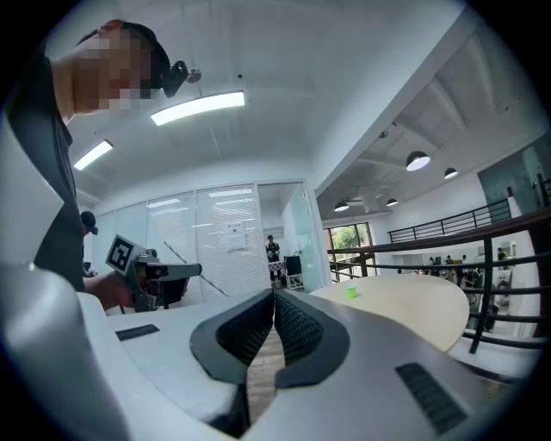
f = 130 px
[request] Of point (x=286, y=287) and point (x=222, y=131), which is a longer way from the camera?
[reply] Point (x=286, y=287)
